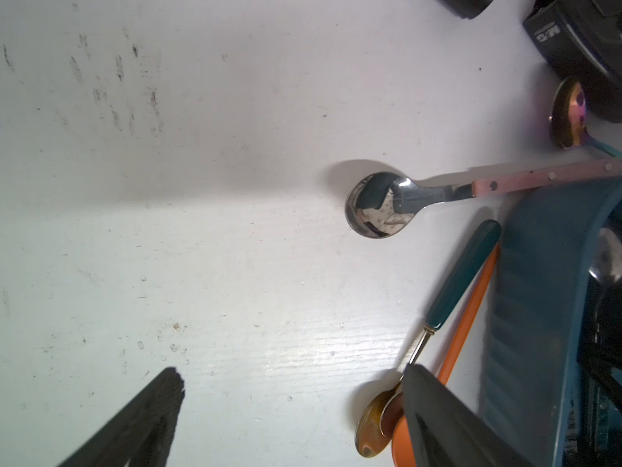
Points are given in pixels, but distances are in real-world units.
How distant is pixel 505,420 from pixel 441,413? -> 0.167 metres
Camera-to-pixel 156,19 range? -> 0.153 metres
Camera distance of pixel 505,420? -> 0.190 metres
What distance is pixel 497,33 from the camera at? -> 0.183 metres
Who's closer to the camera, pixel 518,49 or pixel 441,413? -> pixel 441,413
